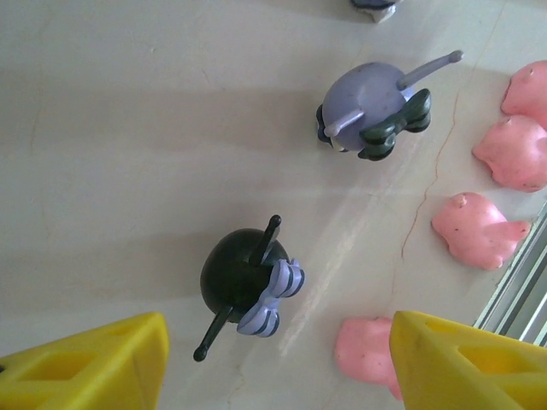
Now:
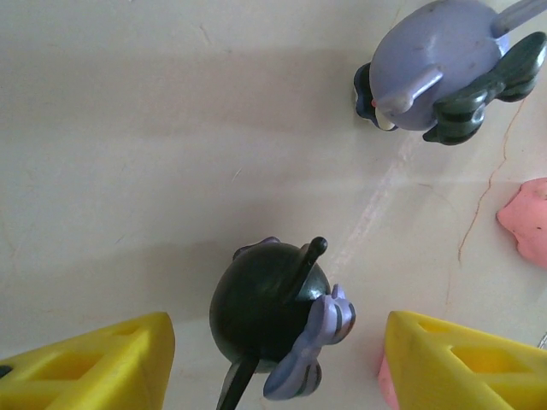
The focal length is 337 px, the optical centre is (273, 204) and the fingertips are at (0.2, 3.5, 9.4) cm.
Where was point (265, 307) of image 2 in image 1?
[240, 269]
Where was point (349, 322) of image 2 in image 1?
[299, 281]
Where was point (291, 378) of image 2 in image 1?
[256, 317]
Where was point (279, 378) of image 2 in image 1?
[248, 318]
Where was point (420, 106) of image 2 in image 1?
[353, 133]
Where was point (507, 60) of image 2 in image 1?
[407, 105]
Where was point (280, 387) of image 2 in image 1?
[248, 323]
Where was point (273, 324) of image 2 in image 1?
[245, 281]
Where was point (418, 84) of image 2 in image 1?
[345, 118]
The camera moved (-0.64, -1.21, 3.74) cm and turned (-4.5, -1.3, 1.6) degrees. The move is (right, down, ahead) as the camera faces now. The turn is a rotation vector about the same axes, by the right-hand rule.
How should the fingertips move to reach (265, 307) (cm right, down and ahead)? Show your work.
Same point in image 1: (240, 269)
Lens distortion: small
With the camera's turn undone = (240, 269) rotated by (4.5, 1.3, -1.6) degrees = (249, 243)
Shift in y = 243 - 307 = -64 px
Pixels from centre = 243 - 204 = 39 px
Depth = (focal length × move down - pixels from centre × move ahead) / shift = (337 × (-1.21) - 39 × 3.74) / (-64) = (-407.77 - 145.86) / (-64) = -553.63 / (-64) = 8.7 cm
Right of the camera = (x - centre x) × depth / focal length = (265 - 273) × 8.7 / 337 = -0.2 cm
Down from the camera = (y - centre y) × depth / focal length = (307 - 204) × 8.7 / 337 = 2.7 cm
From the fingertips = (right, down, depth) - fingertips = (-0.2, 2.7, 8.7) - (0.2, 3.5, 9.4) = (-0.4, -0.8, -0.7) cm
If I closed now, would that point be between the fingertips? maybe
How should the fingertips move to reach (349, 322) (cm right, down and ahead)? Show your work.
Same point in image 1: (299, 281)
Lens distortion: small
With the camera's turn undone = (299, 281) rotated by (4.5, 1.3, -1.6) degrees = (308, 253)
Shift in y = 253 - 322 = -69 px
Pixels from centre = 253 - 204 = 49 px
Depth = (focal length × move down - pixels from centre × move ahead) / shift = (337 × (-1.21) - 49 × 3.74) / (-69) = (-407.77 - 183.26) / (-69) = -591.03 / (-69) = 8.6 cm
Right of the camera = (x - centre x) × depth / focal length = (349 - 273) × 8.6 / 337 = 1.9 cm
Down from the camera = (y - centre y) × depth / focal length = (322 - 204) × 8.6 / 337 = 3.0 cm
From the fingertips = (right, down, depth) - fingertips = (1.9, 3.0, 8.6) - (0.2, 3.5, 9.4) = (1.7, -0.5, -0.8) cm
If I closed now, would that point be between the fingertips? yes
